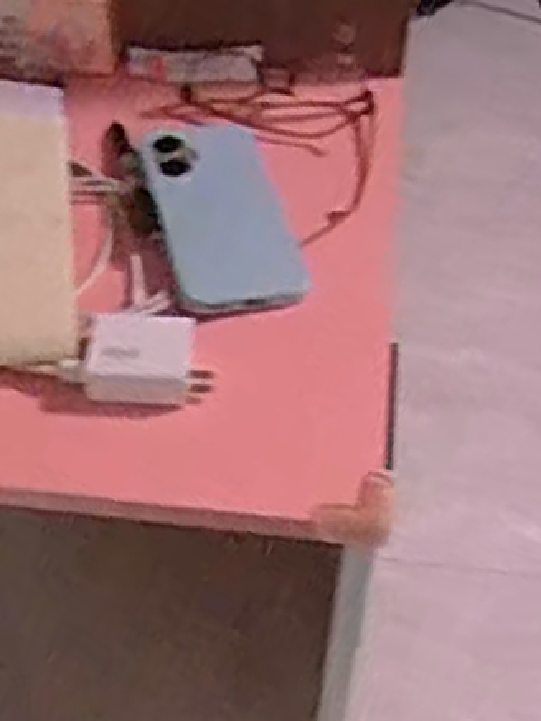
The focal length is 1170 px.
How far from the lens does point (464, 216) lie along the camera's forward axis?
187.4 cm

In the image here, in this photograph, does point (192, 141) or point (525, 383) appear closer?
point (192, 141)

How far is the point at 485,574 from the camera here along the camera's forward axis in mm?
1493

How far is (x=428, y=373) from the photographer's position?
1.701 m

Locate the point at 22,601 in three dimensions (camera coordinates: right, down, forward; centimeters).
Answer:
(-17.3, 16.8, 80.5)

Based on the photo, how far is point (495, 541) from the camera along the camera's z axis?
1.577m

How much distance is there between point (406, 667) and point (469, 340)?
0.518 m

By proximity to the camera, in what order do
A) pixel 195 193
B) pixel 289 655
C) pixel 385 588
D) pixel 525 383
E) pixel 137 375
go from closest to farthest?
pixel 137 375 < pixel 195 193 < pixel 289 655 < pixel 385 588 < pixel 525 383

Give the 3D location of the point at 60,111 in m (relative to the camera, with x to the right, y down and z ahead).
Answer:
(-0.147, -0.174, 0.806)

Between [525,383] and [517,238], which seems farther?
[517,238]

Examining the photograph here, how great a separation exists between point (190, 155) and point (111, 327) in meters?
0.170

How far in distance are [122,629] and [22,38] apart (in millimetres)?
422

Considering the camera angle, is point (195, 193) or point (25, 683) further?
point (25, 683)

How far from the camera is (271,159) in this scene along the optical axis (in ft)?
2.625

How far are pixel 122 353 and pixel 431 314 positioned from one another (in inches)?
44.30

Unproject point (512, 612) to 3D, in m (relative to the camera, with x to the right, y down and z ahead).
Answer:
(0.296, 0.311, 1.469)

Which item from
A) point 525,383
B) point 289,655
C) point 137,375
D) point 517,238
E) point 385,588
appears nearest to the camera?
point 137,375

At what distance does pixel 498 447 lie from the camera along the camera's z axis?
1679 millimetres

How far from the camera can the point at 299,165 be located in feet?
2.621

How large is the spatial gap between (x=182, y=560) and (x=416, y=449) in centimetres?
92.2

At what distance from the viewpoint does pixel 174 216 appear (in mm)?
733

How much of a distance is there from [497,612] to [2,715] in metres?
0.790

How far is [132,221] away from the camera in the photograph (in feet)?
2.403
